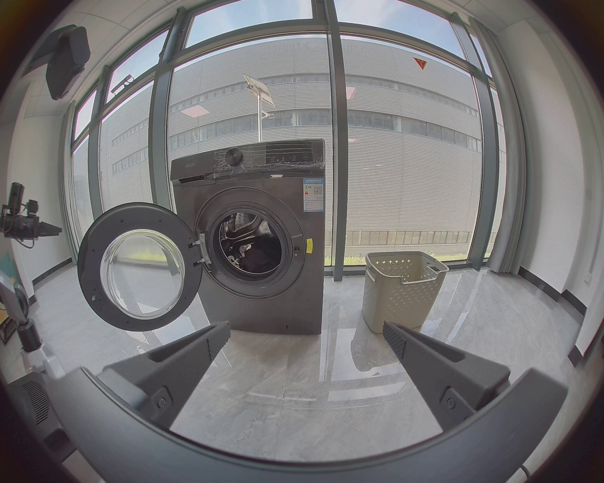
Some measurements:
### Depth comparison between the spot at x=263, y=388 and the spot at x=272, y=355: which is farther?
The spot at x=272, y=355.

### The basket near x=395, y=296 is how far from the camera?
0.620 metres.

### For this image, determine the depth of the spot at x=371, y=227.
1.163 metres.

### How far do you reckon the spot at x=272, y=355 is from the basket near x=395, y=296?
0.595 metres.

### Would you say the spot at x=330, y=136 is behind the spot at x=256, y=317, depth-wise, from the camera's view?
Yep.

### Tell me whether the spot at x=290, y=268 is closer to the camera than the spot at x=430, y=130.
Yep.

